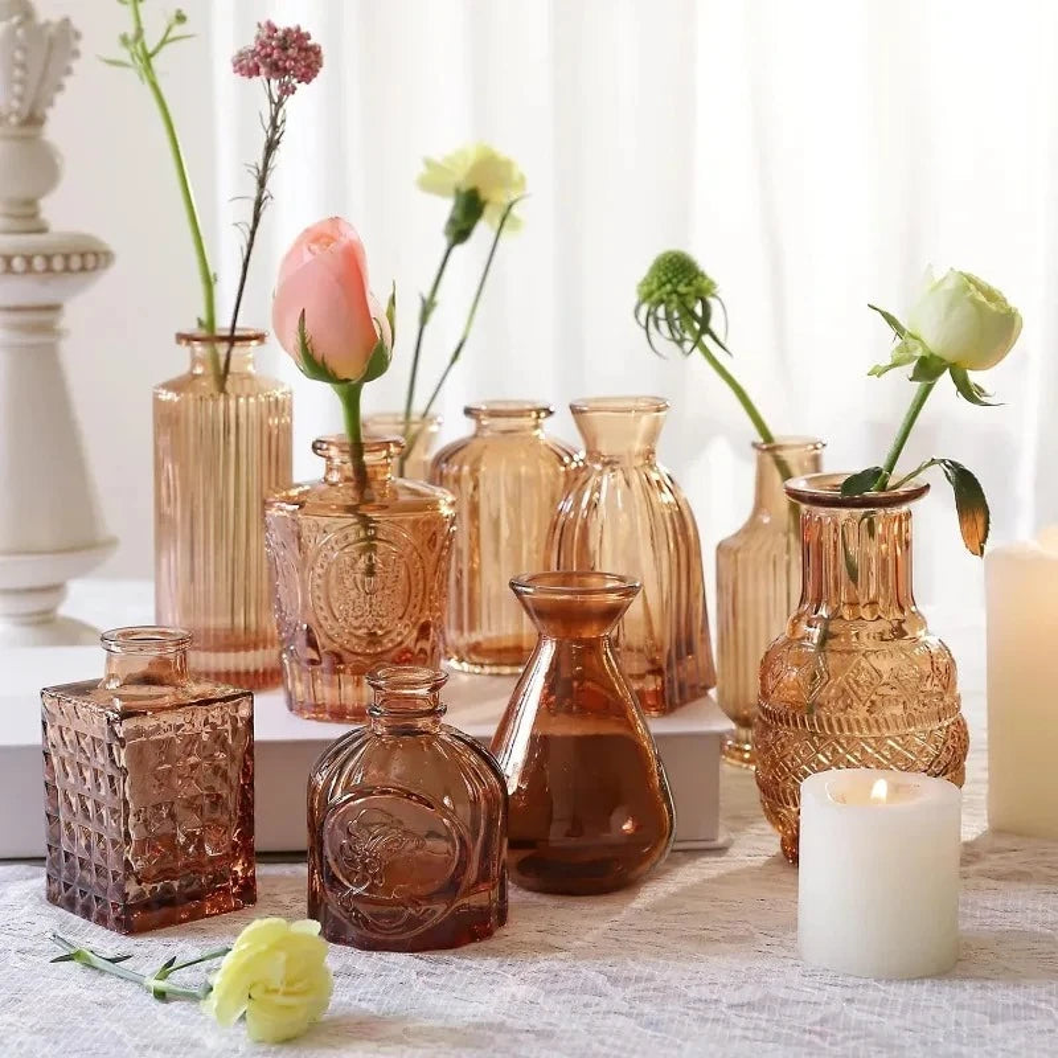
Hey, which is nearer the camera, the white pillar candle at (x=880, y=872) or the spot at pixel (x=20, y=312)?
The white pillar candle at (x=880, y=872)

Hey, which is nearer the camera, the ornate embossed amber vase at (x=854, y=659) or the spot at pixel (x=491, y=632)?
The ornate embossed amber vase at (x=854, y=659)

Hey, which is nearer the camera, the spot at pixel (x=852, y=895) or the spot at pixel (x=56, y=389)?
The spot at pixel (x=852, y=895)

